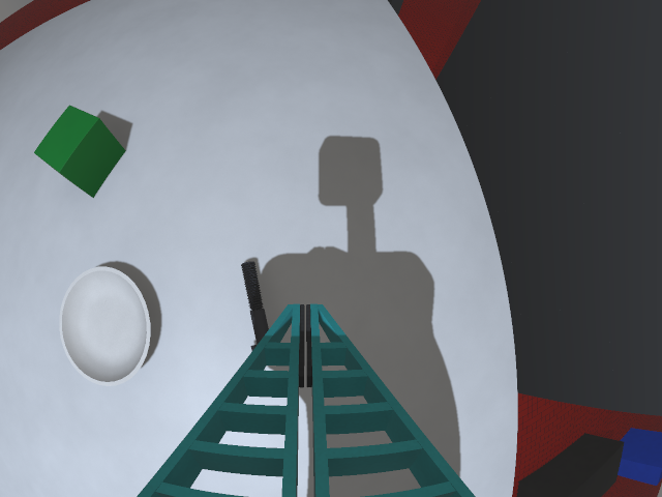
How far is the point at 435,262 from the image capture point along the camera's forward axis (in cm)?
21.8

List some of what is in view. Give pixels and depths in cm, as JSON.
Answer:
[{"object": "block", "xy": [81, 149], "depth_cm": 15.1}, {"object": "bowl", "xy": [104, 326], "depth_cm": 16.3}, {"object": "bolt", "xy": [254, 301], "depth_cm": 18.0}]

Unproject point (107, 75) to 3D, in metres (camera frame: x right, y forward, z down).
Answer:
(-0.248, 0.219, -0.199)

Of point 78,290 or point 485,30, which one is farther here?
point 485,30

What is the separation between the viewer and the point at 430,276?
0.21 metres

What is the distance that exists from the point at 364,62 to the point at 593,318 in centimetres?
52.4

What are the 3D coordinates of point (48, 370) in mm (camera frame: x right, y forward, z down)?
(-232, 145, 103)

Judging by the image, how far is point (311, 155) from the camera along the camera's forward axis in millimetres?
224

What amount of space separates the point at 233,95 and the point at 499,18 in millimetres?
600

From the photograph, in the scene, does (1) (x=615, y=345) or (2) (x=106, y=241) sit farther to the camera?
(1) (x=615, y=345)

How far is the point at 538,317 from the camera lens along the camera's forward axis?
0.49 m

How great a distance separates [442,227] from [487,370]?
124mm

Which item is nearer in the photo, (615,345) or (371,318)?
(371,318)

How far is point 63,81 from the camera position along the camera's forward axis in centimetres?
21.0

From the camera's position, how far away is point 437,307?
0.687ft

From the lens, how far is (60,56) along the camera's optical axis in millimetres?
220

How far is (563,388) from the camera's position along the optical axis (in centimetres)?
40.0

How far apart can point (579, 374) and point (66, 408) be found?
71.5cm
